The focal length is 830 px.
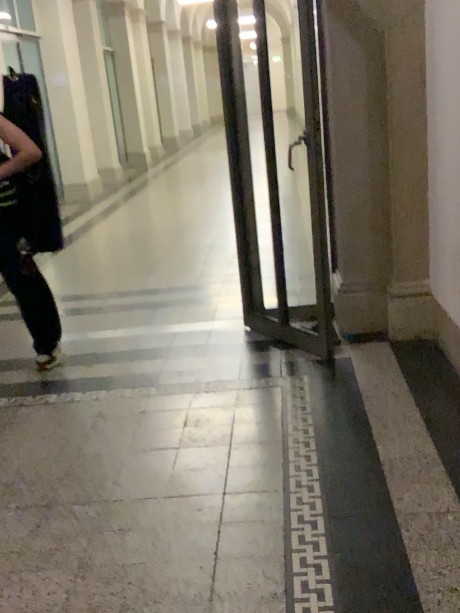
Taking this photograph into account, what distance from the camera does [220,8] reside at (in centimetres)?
447

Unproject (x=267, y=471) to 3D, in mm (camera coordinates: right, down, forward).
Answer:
(129, 574, 2848)

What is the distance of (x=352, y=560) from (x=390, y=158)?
7.72 ft

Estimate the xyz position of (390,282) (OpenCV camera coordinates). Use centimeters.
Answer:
(81, -12, 420)

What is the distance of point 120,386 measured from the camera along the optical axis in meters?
3.84

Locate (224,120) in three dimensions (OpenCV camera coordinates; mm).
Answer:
(-29, -997, 4508)

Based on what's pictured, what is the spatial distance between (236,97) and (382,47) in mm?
845

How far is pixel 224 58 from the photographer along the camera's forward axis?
449cm

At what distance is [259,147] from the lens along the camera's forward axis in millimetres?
4552

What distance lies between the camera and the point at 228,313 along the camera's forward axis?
479 cm

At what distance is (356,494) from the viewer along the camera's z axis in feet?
8.63

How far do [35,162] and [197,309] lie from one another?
1.46m

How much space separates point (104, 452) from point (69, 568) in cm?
80

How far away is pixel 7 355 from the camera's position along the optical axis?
4.46m

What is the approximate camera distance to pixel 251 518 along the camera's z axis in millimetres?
2551

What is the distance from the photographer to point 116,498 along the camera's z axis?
2.77m

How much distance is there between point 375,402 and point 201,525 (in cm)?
110
